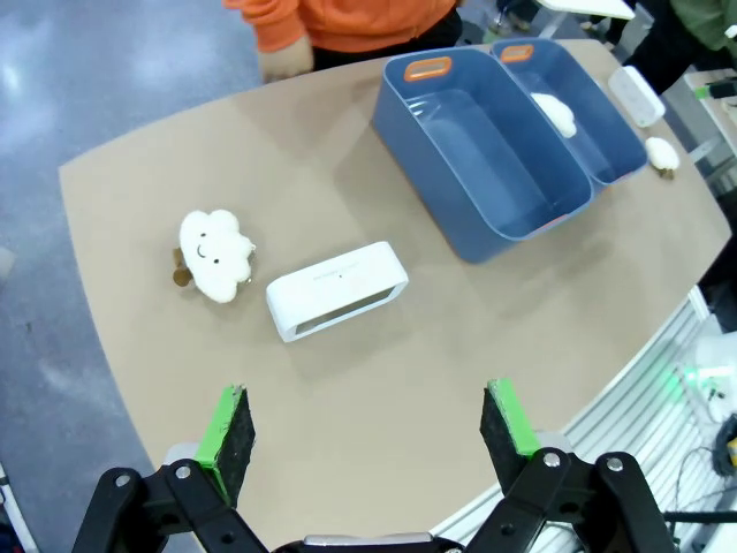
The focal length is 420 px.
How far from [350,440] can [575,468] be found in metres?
0.347

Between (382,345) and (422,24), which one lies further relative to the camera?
(422,24)

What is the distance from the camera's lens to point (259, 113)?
51.5cm

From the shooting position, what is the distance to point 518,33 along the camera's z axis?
7.298 feet

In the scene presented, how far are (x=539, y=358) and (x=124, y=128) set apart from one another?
1718 millimetres

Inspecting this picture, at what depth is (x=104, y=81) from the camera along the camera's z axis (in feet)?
4.889

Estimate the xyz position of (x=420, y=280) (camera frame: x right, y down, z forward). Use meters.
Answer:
(0.062, -0.003, 0.490)

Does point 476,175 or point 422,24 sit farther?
point 422,24

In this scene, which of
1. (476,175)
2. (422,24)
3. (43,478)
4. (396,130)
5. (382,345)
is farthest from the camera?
(43,478)

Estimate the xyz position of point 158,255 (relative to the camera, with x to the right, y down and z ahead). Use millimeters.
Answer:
(-234, -31, 427)

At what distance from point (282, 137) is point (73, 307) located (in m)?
1.191

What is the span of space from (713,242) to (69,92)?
94.39 inches

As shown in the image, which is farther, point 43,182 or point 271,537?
point 43,182

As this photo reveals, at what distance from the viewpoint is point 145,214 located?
0.437 metres

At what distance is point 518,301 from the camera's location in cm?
51.3

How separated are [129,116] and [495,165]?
158.1 cm

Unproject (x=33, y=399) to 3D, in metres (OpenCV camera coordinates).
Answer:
(-1.163, 0.405, 1.079)

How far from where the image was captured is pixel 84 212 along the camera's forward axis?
41.9 centimetres

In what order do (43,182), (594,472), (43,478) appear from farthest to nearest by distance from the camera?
(43,182)
(43,478)
(594,472)

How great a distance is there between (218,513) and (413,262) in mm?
432

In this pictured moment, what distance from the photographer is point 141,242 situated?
1.399 ft

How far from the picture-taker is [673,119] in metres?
2.381

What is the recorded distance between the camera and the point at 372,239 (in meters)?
0.493
